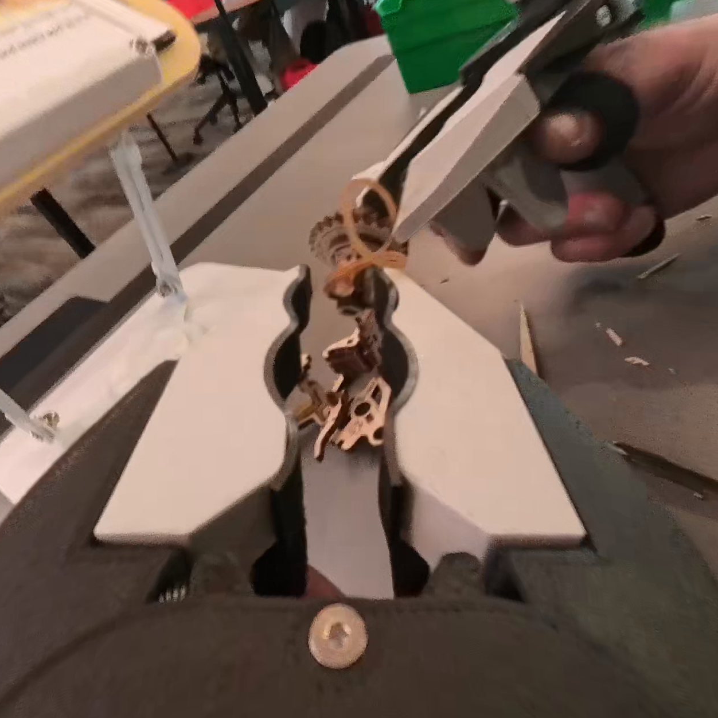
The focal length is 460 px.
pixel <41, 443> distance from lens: 32.1 cm
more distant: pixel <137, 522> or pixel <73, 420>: pixel <73, 420>
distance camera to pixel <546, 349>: 24.0 cm
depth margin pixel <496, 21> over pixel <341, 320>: 14.5 cm
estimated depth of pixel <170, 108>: 427.8 cm
